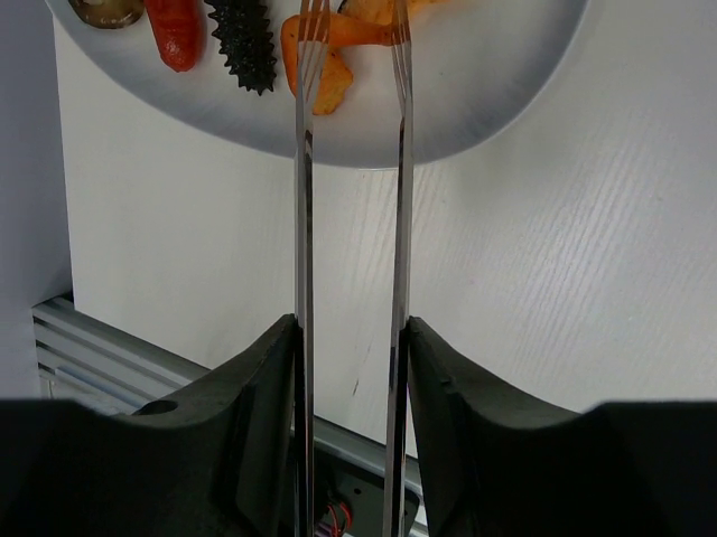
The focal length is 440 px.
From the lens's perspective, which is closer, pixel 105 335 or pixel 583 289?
pixel 583 289

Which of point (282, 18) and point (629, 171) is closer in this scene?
point (629, 171)

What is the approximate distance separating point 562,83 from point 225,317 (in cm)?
28.2

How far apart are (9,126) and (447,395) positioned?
1.417 feet

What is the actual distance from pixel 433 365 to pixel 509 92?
162mm

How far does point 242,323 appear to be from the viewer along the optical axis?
34.8 centimetres

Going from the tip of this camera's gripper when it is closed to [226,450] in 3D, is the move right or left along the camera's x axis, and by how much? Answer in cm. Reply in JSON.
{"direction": "left", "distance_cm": 1.9}

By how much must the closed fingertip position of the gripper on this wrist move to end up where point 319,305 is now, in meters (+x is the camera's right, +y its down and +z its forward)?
(-0.027, 0.005, 0.168)

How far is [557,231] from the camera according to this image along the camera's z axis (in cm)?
24.7

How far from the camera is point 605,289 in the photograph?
0.25 metres

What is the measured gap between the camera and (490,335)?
0.925 feet

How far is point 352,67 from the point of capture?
245mm

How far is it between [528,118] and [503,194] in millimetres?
42

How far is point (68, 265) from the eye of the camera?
0.45 meters

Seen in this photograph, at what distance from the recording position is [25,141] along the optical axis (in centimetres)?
36.9

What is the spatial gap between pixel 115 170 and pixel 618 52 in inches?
13.43

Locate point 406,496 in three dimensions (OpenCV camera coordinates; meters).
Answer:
(0.037, 0.181, 0.351)

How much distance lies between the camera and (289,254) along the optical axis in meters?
0.31

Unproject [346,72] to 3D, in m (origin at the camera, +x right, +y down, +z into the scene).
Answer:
(-0.007, -0.105, 0.228)

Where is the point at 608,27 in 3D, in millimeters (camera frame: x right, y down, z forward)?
(119, -118, 207)

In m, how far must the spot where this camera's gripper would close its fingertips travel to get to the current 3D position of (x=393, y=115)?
0.14

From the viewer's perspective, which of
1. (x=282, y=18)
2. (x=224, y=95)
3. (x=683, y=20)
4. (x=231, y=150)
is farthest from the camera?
(x=231, y=150)

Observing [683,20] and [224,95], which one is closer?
[683,20]

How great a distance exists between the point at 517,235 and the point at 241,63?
0.18 meters

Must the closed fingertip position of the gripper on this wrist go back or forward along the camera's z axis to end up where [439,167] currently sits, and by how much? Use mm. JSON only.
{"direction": "forward", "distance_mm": 107}

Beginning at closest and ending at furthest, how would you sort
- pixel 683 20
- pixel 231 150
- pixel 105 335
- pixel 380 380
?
pixel 683 20
pixel 231 150
pixel 380 380
pixel 105 335

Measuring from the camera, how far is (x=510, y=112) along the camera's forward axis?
206 mm
